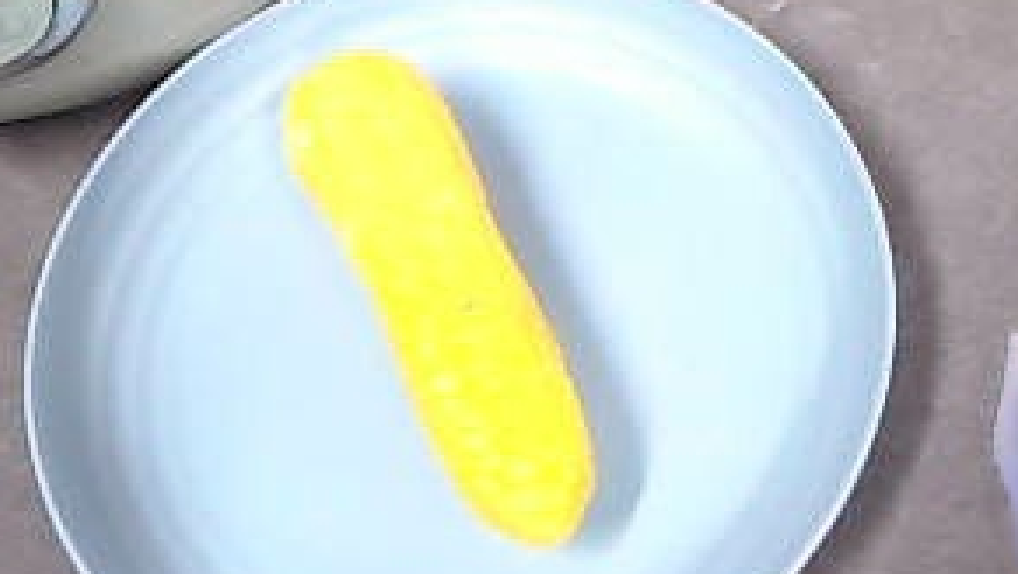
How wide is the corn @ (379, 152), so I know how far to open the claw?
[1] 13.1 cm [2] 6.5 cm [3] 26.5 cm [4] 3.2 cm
4
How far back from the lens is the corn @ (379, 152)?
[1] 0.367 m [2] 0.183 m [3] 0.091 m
1
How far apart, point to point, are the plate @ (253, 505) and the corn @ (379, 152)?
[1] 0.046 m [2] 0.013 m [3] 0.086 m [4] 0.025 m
3
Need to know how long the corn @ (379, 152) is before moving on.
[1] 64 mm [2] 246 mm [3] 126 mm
3
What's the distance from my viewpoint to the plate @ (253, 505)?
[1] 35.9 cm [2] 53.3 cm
1
